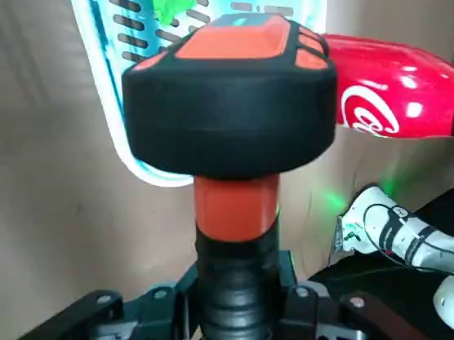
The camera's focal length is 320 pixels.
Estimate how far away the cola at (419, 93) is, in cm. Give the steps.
Real size ≈ 3.7 cm
Opposite edges: (413, 138), (426, 52)
Apparent size = √((426 - 413)² + (138 - 52)²) = 87 px
Distance = focal length × real size / apparent size = 320 × 3.7 / 87 = 13.6 cm
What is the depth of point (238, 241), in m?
0.102
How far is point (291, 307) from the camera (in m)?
0.098
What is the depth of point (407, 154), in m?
0.961
